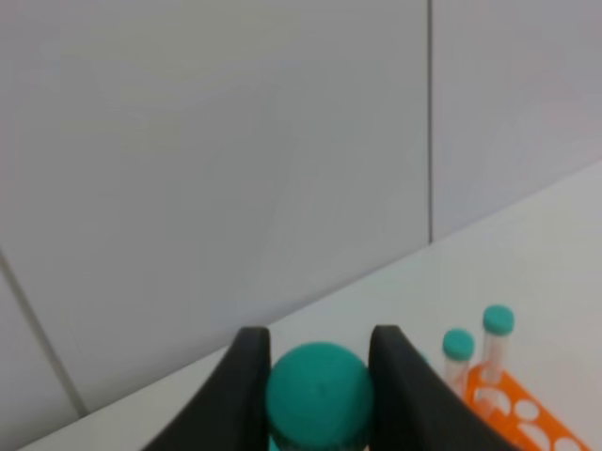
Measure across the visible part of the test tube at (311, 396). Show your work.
True size ≈ 1.9 cm
Opposite edges: (265, 396), (372, 396)
Size in pixels = 372 − 265 = 107 px
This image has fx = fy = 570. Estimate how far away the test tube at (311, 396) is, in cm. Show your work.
Distance = focal length × true size ÷ size in pixels = 570 × 1.9 ÷ 107 = 10.1 cm
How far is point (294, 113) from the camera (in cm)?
47.9
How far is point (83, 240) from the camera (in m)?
0.43
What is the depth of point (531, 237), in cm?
60.4
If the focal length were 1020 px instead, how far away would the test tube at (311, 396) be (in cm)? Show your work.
Distance = focal length × true size ÷ size in pixels = 1020 × 1.9 ÷ 107 = 18.1 cm
